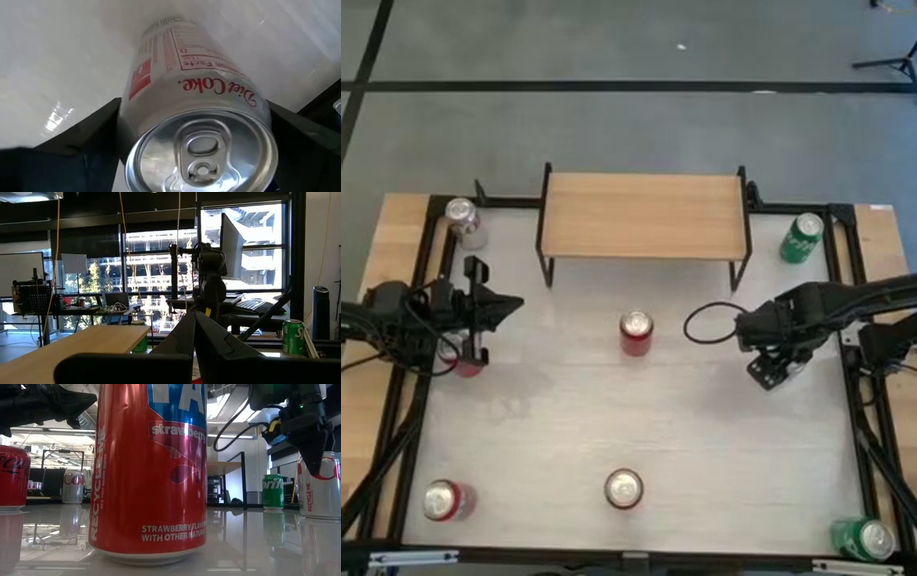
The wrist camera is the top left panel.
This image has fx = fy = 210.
Q: The gripper needs to line up with the silver Diet Coke can at [193, 113]; what side-to-side move does that take? Reply in plain English.
A: It comes to 0.4 cm left.
Q: How far does the silver Diet Coke can at [193, 113] lie from the point of view of this shot? Reply in plain English.
A: The depth is 7.1 cm.
